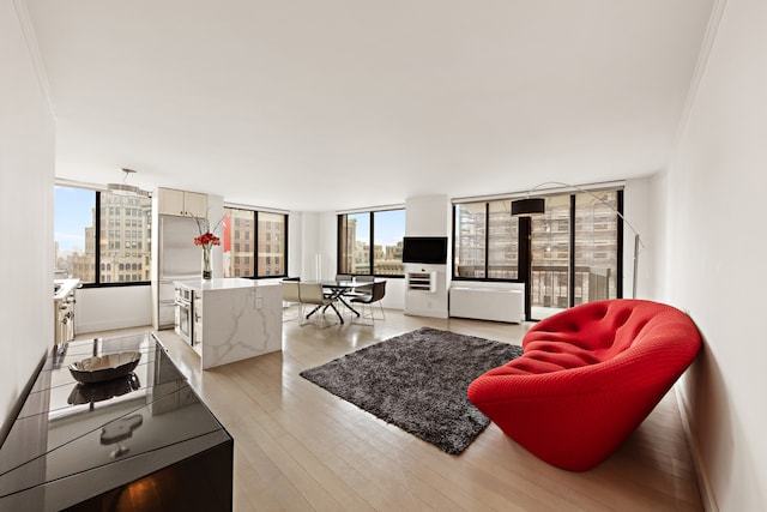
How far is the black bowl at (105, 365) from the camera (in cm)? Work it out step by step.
Edge pixels: (69, 370), (140, 358)
Real size ≈ 36.6 cm
Size in the image = √((140 - 69)² + (370 - 358)²) = 72 px
Focal length ≈ 310 px
Distance from the camera = focal length × real size / size in the image = 310 × 36.6 / 72 = 157.6 cm
